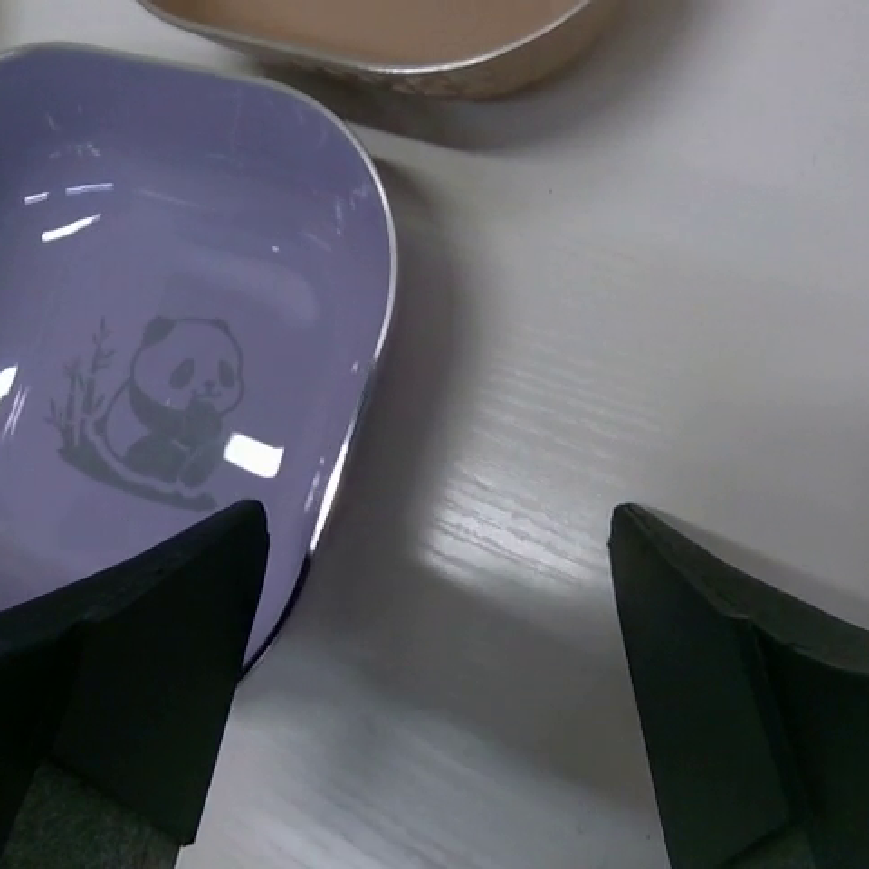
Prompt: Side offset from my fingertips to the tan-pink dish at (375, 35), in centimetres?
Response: left 1.8

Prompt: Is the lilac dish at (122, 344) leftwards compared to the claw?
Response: yes

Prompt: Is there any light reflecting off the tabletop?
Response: Yes, there is a bright patch of reflected light on the table.

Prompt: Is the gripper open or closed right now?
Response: Open

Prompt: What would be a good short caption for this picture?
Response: Gripper beside a purple panda dish

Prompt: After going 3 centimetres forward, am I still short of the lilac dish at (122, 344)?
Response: yes

